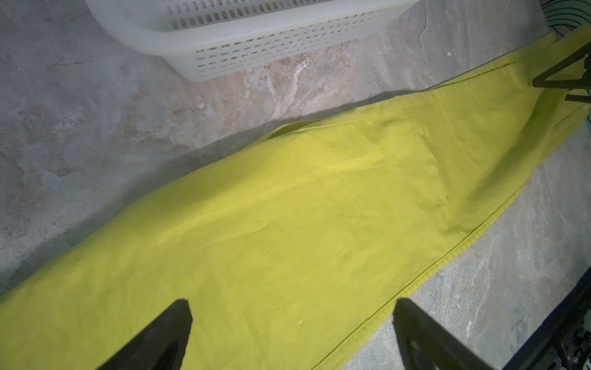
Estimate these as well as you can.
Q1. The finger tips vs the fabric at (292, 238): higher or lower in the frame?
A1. In the frame, the finger tips appear lower than the fabric at (292, 238).

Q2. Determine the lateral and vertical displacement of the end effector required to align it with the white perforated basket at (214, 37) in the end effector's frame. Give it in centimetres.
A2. To center the white perforated basket at (214, 37) on the tool axis, the gripper moves 5.4 cm left and 11.0 cm up.

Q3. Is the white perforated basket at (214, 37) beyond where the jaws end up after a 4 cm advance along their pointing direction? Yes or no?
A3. Yes.

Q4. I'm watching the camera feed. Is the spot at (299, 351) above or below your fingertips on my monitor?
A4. In the picture, the spot at (299, 351) is below the fingertips.

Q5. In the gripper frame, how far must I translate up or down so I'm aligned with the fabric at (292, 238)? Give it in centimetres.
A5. For the arm to point straight at the fabric at (292, 238), its up/down shift in gripper coordinates is 7.0 cm down.

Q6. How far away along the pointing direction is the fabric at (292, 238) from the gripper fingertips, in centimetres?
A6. The forward offset of the fabric at (292, 238) from the gripper's fingertips along the gripper's pointing direction is 12.9 cm.

